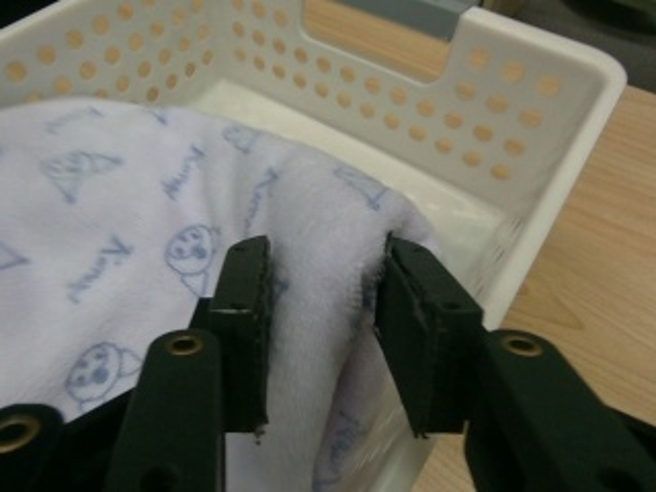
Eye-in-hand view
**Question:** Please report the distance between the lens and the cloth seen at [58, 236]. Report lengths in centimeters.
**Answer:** around 15 cm

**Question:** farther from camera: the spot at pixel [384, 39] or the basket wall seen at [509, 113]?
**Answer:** the spot at pixel [384, 39]

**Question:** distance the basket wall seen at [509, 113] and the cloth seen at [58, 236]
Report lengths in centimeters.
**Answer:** around 19 cm

